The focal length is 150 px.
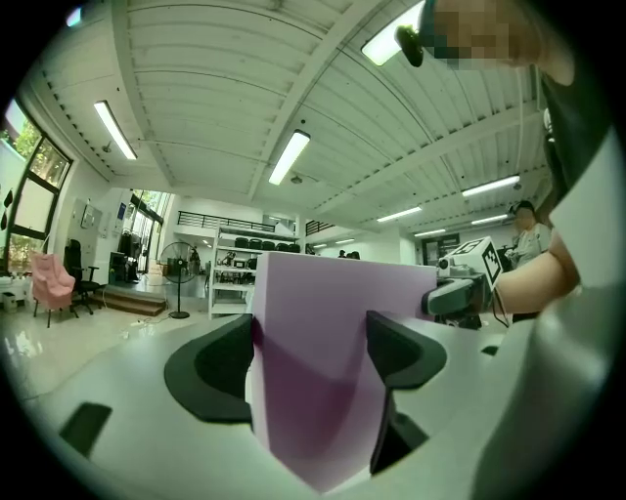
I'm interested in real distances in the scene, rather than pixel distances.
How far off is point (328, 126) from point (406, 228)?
16.005 feet

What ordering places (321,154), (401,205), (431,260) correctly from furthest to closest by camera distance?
(431,260)
(401,205)
(321,154)

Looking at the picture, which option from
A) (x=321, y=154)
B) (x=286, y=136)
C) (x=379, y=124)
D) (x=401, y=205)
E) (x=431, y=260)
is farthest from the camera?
(x=431, y=260)

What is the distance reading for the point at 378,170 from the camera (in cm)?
241.1

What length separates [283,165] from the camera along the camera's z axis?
1.936 m

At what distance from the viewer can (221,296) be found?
350.3 cm

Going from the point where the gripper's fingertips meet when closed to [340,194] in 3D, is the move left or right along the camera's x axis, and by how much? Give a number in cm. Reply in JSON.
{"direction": "right", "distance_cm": 71.4}

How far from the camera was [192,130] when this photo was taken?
143.9 cm

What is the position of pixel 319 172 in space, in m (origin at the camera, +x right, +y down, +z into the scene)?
(0.174, -1.364, 2.617)

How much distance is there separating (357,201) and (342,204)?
0.413 metres

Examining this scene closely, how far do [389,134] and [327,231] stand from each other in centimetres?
439.2

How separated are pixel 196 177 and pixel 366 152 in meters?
3.410

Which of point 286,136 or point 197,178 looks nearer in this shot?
point 286,136

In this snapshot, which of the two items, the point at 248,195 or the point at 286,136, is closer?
the point at 286,136

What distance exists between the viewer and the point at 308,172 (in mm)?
2624

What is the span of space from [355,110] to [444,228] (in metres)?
5.164

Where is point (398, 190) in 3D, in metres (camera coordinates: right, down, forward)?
(2.012, -1.223, 2.959)

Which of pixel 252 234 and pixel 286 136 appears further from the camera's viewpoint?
pixel 252 234

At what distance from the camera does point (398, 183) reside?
2.688 meters

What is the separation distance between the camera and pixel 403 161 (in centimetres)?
199.0

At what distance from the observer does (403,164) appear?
6.602ft

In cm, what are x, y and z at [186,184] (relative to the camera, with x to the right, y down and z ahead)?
(-291.3, -142.6, 272.5)

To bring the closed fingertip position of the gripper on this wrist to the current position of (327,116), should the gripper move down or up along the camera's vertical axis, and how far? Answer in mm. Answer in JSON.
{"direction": "up", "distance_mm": 1626}

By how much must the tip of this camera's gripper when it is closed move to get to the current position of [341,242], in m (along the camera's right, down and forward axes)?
(1.353, -0.131, 6.132)

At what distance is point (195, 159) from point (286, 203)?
2384 millimetres

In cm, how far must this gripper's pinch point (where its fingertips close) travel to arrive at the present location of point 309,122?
216.7

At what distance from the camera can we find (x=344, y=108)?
4.392 feet
